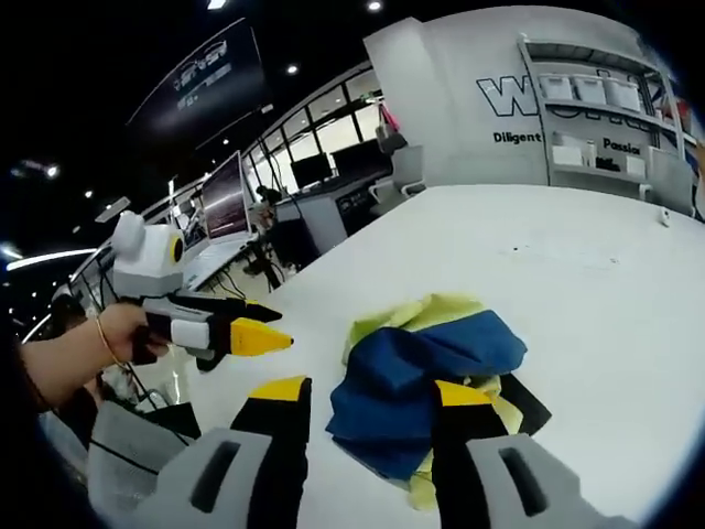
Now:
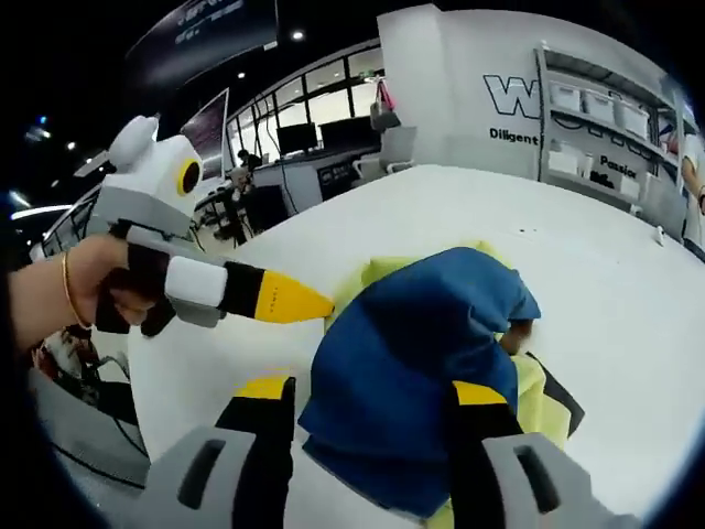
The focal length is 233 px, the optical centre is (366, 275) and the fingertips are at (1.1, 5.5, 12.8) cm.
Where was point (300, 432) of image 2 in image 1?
[325, 434]
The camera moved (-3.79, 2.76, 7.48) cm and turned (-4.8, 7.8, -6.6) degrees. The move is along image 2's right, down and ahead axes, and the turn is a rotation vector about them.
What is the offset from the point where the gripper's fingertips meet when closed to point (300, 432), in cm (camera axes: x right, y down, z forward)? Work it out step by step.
Same point in image 1: (325, 434)
Lens distortion: too large to triangulate
Depth by eye ≈ 14.1 cm
Right of the camera ≈ -5.0 cm
Down from the camera ≈ 11.9 cm
Offset = (right, down, depth) - fingertips = (-5.0, 11.9, 14.1) - (1.1, 5.5, 12.8) = (-6.1, 6.4, 1.3) cm
Is that point where the fingertips would close? no
